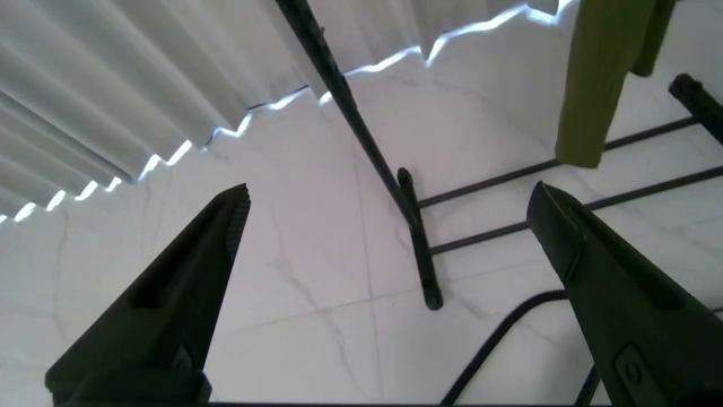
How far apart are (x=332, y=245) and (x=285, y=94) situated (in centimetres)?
69.4

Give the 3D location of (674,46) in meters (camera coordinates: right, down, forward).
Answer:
(0.839, -0.422, 0.967)

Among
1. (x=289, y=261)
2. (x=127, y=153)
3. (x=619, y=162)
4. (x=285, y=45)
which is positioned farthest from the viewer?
(x=127, y=153)

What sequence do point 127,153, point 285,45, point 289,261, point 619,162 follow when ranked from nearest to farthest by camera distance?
point 619,162, point 289,261, point 285,45, point 127,153

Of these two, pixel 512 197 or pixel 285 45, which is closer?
pixel 512 197

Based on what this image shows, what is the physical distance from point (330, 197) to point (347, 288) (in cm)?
30.4

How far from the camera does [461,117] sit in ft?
3.619

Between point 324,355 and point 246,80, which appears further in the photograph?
point 246,80

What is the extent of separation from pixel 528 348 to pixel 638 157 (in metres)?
0.520

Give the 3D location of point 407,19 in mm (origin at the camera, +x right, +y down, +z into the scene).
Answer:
(160, -614, 1208)

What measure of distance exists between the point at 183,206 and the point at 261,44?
641mm

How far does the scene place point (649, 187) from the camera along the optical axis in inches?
31.76

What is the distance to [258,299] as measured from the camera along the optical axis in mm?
1024

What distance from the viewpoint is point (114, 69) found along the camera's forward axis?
118.2 cm

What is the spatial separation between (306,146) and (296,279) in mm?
487

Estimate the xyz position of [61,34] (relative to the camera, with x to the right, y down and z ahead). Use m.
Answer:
(-0.885, -0.510, 1.083)

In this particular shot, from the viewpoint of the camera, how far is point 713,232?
0.725m

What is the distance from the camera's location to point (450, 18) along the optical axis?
125.3 cm

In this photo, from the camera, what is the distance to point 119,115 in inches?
52.89

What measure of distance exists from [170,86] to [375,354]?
1.134 metres

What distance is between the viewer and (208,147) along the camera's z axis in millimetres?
1472

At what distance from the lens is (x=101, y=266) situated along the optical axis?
4.397ft

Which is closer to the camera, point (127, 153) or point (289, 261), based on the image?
point (289, 261)
